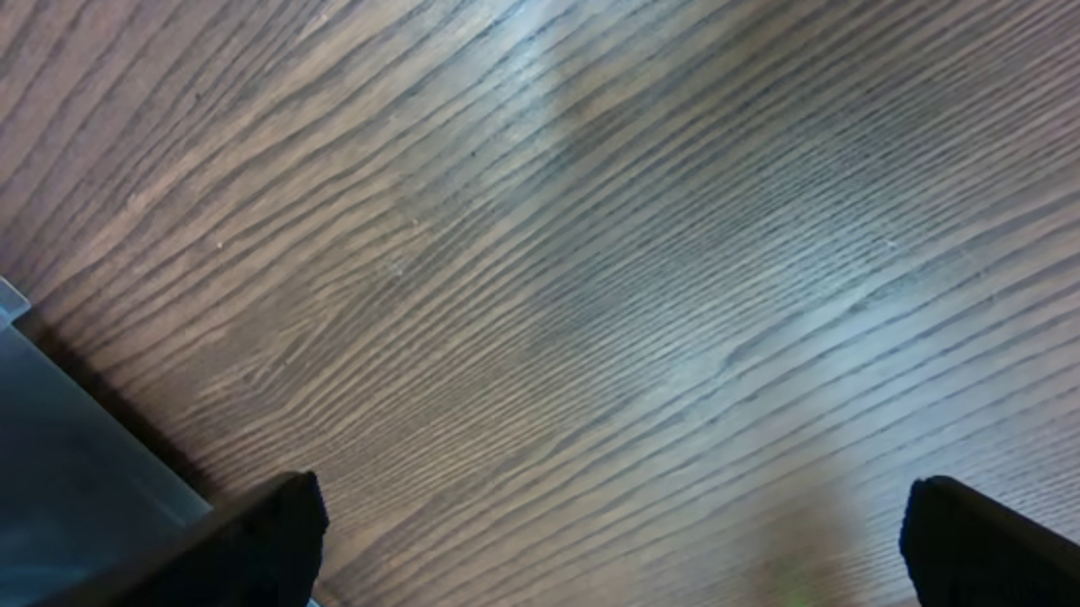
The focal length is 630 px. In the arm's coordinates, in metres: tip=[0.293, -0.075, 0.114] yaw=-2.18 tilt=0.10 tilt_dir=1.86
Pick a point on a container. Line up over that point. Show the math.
Container: pixel (68, 464)
Spot straight below the gripper: (639, 201)
Gap right in the image ≈ -0.231 m
Gap up in the image ≈ -0.116 m
Image right, in the arm's axes = (cos(yaw), sin(yaw)) = (cos(-2.18), sin(-2.18)) = (-0.572, -0.820)
Image up, in the arm's axes = (-sin(yaw), cos(yaw)) = (0.820, -0.572)
Move = gap right × image right + gap up × image up = -0.231 × (-0.572, -0.820) + (-0.116) × (0.820, -0.572) = (0.037, 0.256) m
Target = tip + move = (0.293, -0.075) + (0.037, 0.256) = (0.330, 0.181) m
Distance to move = √(0.037² + 0.256²) = 0.259 m
Already lined up (within 0.02 m)? 0.259 ≥ 0.02, so no
